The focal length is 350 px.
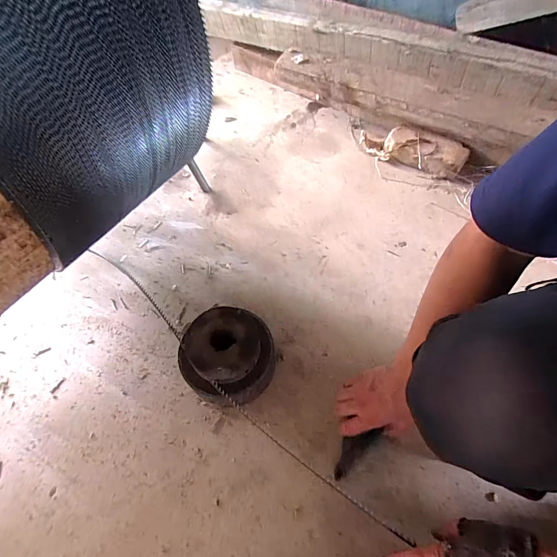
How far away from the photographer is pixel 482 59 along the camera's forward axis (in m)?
0.83

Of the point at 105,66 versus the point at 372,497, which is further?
the point at 372,497

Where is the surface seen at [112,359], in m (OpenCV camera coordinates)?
(-0.312, 0.151, 0.654)

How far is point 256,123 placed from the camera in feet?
3.46

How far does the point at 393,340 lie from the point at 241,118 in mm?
798

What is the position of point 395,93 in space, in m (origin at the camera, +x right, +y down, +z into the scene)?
(0.303, -0.478, 0.903)

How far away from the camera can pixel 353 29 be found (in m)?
0.93

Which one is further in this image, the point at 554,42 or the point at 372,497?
the point at 554,42

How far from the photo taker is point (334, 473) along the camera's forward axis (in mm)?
536

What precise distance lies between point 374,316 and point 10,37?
64.2 cm

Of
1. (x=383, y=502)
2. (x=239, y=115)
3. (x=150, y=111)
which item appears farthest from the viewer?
(x=239, y=115)

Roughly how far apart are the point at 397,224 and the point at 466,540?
60.8 cm

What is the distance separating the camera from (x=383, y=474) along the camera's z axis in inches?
21.02

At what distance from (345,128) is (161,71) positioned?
2.315 feet

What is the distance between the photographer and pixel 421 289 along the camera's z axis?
2.377 feet

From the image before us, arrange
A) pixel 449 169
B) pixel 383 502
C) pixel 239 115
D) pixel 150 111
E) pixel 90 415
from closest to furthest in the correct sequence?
1. pixel 150 111
2. pixel 383 502
3. pixel 90 415
4. pixel 449 169
5. pixel 239 115

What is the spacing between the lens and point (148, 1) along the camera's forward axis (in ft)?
1.33

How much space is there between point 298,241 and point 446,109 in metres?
0.51

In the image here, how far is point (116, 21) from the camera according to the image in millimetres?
382

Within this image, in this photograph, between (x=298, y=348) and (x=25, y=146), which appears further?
(x=298, y=348)

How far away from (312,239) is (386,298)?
0.696ft

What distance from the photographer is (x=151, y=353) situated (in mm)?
659

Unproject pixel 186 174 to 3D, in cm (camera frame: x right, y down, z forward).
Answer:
(-24.5, -27.6, 92.8)
